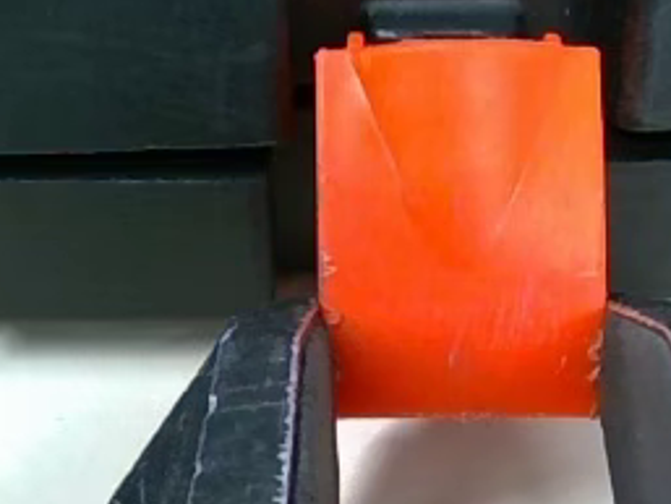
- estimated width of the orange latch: 3 centimetres
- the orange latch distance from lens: 10 centimetres
